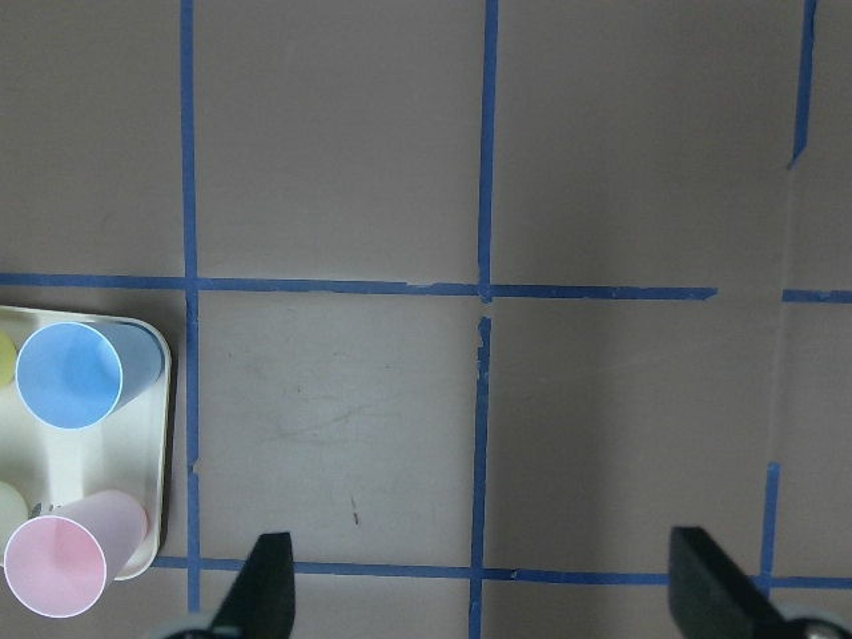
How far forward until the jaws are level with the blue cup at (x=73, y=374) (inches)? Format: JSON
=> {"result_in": 12.6}
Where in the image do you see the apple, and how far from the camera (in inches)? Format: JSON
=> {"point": null, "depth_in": null}
